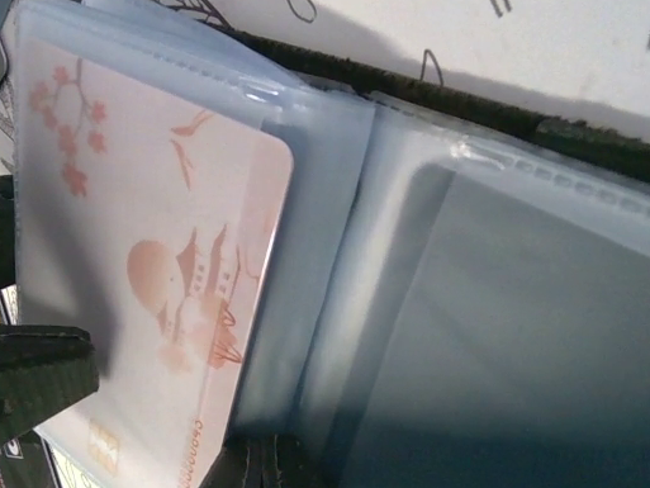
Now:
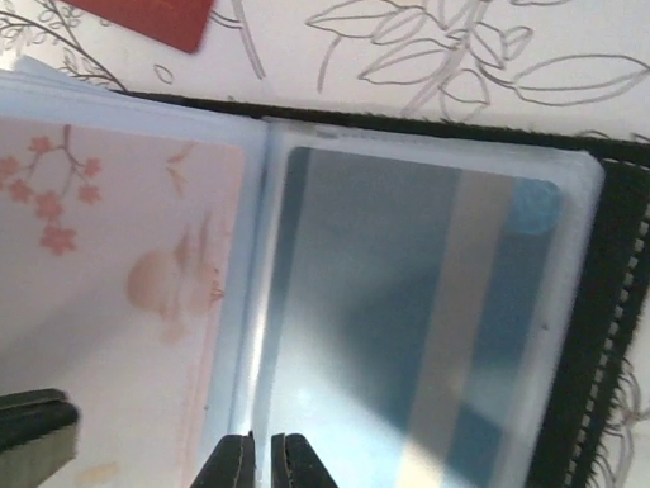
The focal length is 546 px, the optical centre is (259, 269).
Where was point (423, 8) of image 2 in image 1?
out of view
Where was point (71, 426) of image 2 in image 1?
on the gripper
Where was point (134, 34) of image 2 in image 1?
out of view
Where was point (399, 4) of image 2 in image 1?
out of view
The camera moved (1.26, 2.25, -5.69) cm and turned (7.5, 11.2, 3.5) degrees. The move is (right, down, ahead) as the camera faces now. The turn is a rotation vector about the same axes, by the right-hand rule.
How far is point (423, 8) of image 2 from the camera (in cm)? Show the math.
Match in image 1: out of view, so can't triangulate
Estimated depth ≈ 10.5 cm
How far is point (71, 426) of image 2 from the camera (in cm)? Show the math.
Match in image 1: it moves with the camera, so can't triangulate
Estimated depth ≈ 7.7 cm
